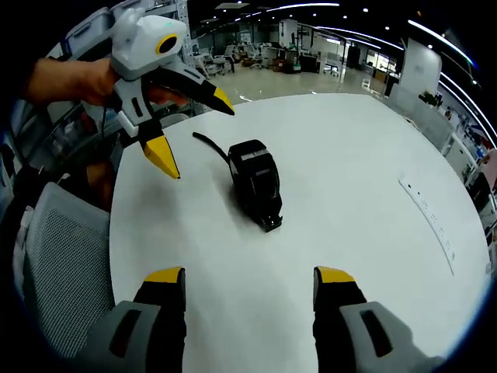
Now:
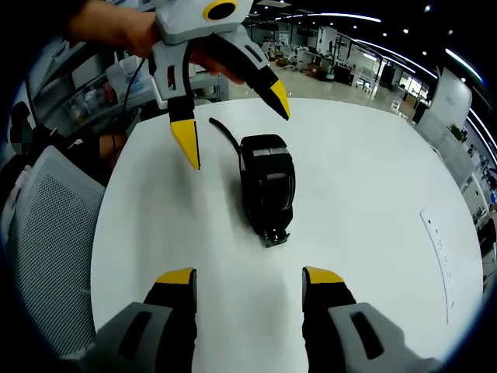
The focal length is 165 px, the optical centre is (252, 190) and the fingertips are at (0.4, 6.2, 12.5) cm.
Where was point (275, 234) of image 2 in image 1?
[271, 220]
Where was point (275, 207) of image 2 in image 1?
[266, 198]
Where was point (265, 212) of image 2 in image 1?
[259, 203]
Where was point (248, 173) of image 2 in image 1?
[240, 175]
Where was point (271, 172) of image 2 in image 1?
[258, 170]
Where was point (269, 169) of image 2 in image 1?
[256, 168]
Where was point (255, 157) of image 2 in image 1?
[244, 161]
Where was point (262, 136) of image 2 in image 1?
[246, 142]
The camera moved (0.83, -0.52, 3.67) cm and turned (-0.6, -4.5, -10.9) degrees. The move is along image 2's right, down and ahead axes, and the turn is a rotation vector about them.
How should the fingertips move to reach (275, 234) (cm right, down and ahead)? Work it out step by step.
Match in image 1: (271, 220)
Lens distortion: too large to triangulate
Depth ~ 16.7 cm
Right of the camera ~ 2.4 cm
Down from the camera ~ 4.6 cm
Offset = (right, down, depth) - fingertips = (2.4, 4.6, 16.7) - (0.4, 6.2, 12.5) = (2.0, -1.6, 4.2) cm
Between the fingers? no
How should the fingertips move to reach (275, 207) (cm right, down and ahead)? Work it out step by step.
Match in image 1: (266, 198)
Lens distortion: small
With the camera's turn undone = (266, 198) rotated by (0.6, 4.5, 10.9) degrees = (277, 200)
Parallax in y = 200 - 207 = -7 px, too small to triangulate
Depth ~ 15.1 cm
Right of the camera = (x - centre x) * depth / focal length = (275 - 252) * 15.1 / 165 = 2.1 cm
Down from the camera = (y - centre y) * depth / focal length = (207 - 190) * 15.1 / 165 = 1.6 cm
Offset = (right, down, depth) - fingertips = (2.1, 1.6, 15.1) - (0.4, 6.2, 12.5) = (1.7, -4.6, 2.6) cm
Between the fingers? no
